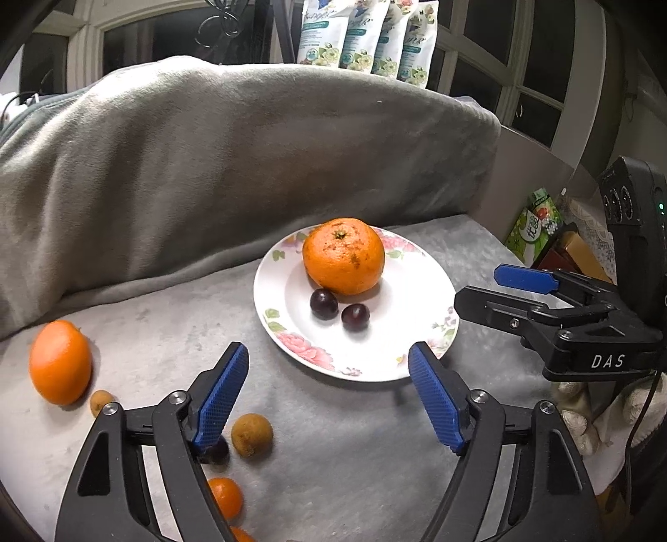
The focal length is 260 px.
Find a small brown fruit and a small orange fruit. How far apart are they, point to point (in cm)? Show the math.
Small brown fruit: pixel (251, 431), depth: about 12.9 cm
Small orange fruit: pixel (344, 253), depth: about 20.3 cm
Gap across the image: about 12.6 cm
Depth gap = 20.3 - 12.9 = 7.4 cm
Straight-line distance = sqrt(gap across the image^2 + depth gap^2) = sqrt(12.6^2 + 7.4^2) = 14.6 cm
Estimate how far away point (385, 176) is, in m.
0.283
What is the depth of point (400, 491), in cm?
12.1
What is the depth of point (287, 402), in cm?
16.6
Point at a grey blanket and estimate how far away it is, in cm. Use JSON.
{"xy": [165, 174], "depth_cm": 16.8}
